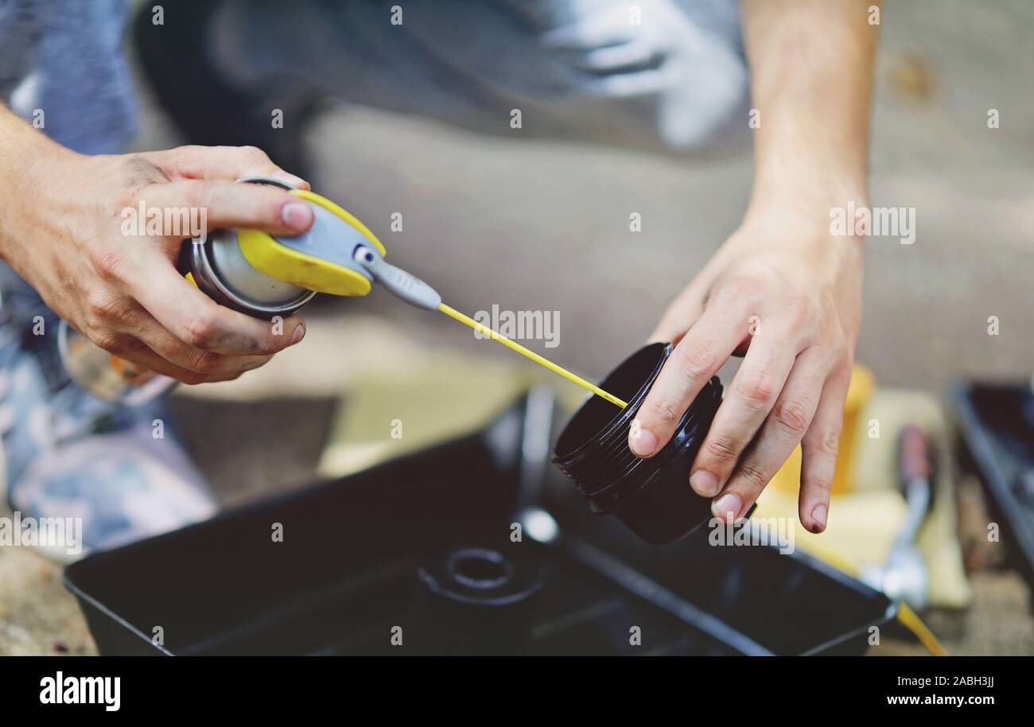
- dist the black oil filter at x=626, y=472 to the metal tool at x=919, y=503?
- Close to 42.3 cm.
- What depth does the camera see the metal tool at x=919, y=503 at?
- About 120.0 cm from the camera.
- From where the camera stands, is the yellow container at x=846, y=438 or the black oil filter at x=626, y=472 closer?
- The black oil filter is nearer the lens.
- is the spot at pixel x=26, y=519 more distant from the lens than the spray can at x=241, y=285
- yes
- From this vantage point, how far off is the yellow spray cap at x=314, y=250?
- Maybe 81.2 cm.
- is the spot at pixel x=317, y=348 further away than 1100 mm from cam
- yes
